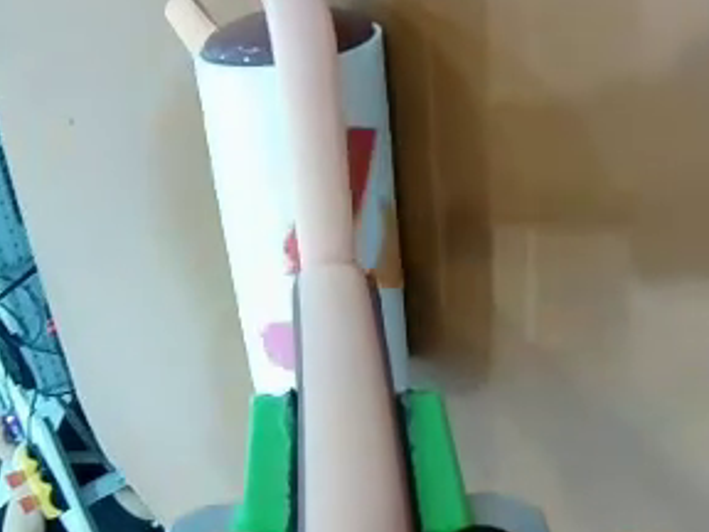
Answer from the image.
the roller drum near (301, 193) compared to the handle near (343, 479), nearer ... the handle
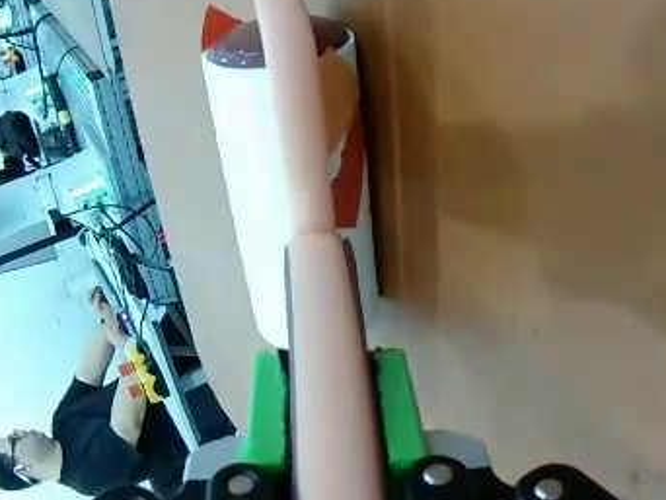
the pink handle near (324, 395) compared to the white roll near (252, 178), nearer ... the pink handle
